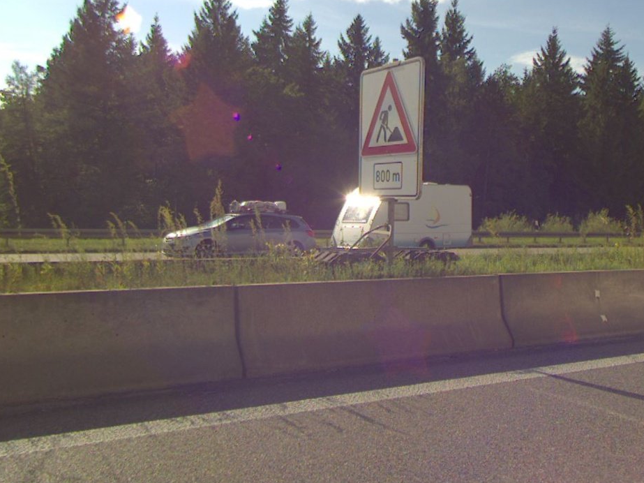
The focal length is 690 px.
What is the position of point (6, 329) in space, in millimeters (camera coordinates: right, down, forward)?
(-2567, 683, 5628)

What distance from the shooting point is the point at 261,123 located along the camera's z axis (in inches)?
2747

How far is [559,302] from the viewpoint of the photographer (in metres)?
9.03

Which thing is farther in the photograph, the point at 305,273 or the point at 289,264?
the point at 289,264

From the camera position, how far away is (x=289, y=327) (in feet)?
22.8

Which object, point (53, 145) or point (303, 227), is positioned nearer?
point (303, 227)

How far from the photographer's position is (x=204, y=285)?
6.50 meters

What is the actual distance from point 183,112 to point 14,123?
574 inches

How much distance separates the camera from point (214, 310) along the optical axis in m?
6.57

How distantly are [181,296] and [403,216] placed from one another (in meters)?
16.7

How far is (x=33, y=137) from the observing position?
59.4 metres

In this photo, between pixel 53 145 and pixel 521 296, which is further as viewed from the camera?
pixel 53 145

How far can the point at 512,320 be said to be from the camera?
8.47 metres

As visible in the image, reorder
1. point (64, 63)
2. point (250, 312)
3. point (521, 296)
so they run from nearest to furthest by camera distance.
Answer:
point (250, 312) → point (521, 296) → point (64, 63)

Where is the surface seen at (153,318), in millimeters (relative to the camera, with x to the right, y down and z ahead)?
(-1527, 669, 6240)

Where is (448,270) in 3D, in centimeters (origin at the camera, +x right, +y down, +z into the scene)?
(151, 32, 817)

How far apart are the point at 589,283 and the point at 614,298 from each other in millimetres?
549

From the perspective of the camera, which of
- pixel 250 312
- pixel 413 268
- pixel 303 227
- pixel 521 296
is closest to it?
pixel 250 312

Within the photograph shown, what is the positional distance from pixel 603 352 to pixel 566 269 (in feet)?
6.03

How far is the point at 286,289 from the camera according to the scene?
22.9 ft

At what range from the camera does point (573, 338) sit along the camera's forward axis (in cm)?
862

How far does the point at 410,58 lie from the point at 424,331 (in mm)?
3088

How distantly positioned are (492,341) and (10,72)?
60.4m
